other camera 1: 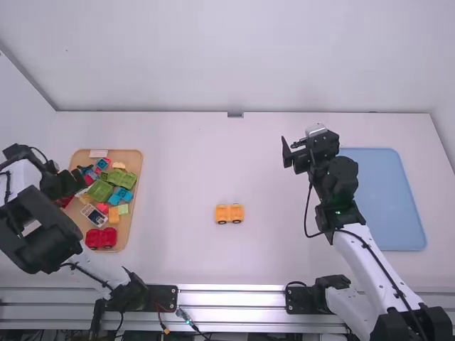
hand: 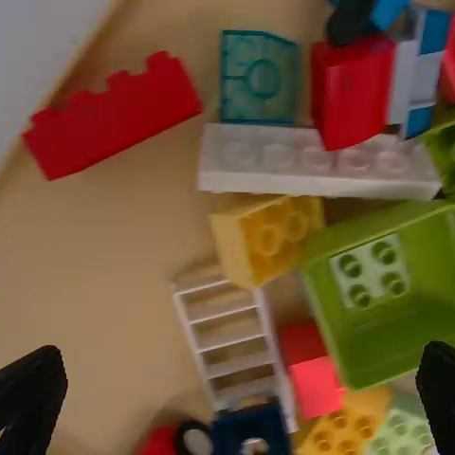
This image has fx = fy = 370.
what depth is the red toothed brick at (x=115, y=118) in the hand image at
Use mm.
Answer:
The red toothed brick at (x=115, y=118) in the hand image sits about 134 mm away.
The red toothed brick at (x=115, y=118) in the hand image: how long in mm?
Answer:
It measures roughly 66 mm.
